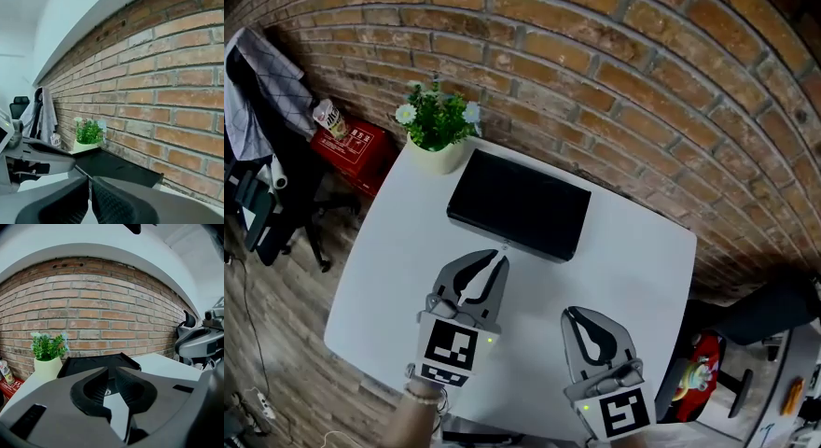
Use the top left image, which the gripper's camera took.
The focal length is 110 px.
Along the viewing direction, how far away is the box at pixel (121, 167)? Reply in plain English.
It's 12.1 in away.

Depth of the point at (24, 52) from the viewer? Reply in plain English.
Around 83.1 in.

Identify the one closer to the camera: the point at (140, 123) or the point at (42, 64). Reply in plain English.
The point at (140, 123) is the nearer one.

